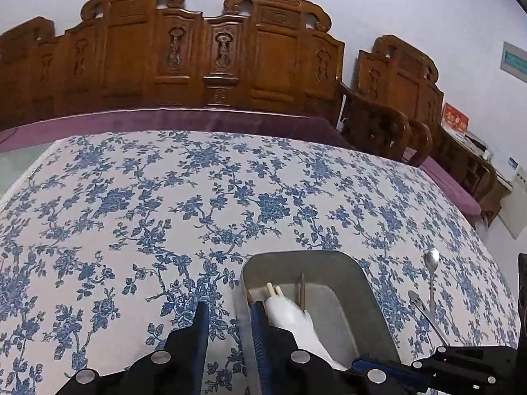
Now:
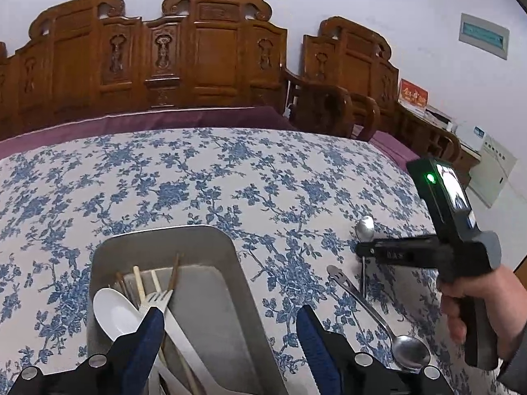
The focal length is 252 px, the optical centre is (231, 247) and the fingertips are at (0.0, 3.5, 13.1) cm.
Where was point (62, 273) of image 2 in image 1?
[172, 281]
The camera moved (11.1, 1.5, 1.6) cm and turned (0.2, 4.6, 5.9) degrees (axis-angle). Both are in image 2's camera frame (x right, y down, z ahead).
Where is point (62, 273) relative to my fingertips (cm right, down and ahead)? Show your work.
In image 1: (172, 281)
Lens distortion: too large to triangulate
Depth ≈ 23.4 cm
Right of the camera ≈ -18.8 cm
Down from the camera ≈ 3.0 cm
From the fingertips = (right, down, depth) − fingertips = (-18.8, 3.0, 23.4) − (0.0, 3.5, 13.1) = (-18.8, -0.5, 10.3) cm
Would closing now pinch that exact spot? no
